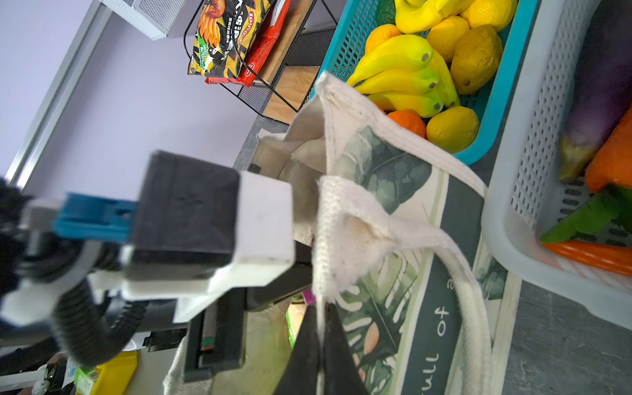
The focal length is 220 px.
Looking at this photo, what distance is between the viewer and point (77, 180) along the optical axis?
545mm

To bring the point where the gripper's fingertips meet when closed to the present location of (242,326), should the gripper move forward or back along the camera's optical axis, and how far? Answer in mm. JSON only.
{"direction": "forward", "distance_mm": 26}

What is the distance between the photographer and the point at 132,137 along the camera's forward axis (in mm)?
583

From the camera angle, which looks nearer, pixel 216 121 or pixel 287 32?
pixel 287 32

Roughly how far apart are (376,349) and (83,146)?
2.440 ft

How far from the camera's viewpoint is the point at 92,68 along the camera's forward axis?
0.493 m

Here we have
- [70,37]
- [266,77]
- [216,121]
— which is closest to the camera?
[266,77]

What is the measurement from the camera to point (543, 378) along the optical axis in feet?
0.653

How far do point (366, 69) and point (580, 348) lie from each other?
373 mm

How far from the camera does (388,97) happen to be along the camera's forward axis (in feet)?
1.097

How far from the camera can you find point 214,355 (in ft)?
0.373

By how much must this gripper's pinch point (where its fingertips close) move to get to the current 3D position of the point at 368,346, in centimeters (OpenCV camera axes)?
(2.8, 2.9, 2.6)

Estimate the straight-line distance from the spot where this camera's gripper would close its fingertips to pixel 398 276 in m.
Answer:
0.059

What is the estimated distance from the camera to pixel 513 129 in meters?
0.181

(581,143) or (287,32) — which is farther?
(287,32)

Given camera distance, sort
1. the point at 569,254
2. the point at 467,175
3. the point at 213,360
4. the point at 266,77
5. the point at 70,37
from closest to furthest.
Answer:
1. the point at 213,360
2. the point at 467,175
3. the point at 569,254
4. the point at 266,77
5. the point at 70,37

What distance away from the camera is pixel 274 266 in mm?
69

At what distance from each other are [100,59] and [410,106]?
0.664 m

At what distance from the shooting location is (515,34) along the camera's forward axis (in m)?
0.200

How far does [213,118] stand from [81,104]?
11.13 inches

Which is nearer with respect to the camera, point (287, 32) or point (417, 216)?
point (417, 216)

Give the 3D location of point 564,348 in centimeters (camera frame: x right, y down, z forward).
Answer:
(21.9, 13.3, 19.7)

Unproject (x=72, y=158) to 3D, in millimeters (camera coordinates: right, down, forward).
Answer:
(-583, -69, 527)

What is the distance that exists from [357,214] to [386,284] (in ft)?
0.215

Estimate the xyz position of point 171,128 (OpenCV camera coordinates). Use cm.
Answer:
(-41.7, -16.3, 63.0)

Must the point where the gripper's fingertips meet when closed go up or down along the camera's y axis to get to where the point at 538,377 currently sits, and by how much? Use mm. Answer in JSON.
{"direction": "down", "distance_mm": 110}
